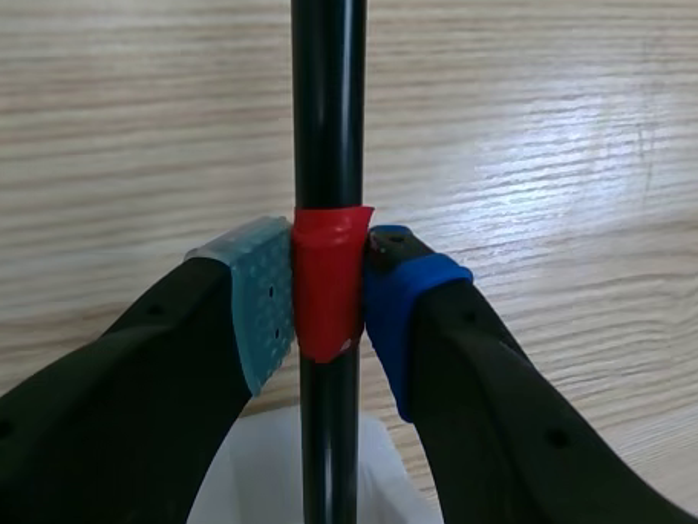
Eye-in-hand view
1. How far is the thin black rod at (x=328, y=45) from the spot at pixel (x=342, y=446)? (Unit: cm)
7.7
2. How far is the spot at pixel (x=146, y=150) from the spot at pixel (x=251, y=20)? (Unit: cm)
4.2
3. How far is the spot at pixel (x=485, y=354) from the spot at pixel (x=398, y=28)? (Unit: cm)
11.7
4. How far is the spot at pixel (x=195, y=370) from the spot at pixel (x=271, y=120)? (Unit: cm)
9.0
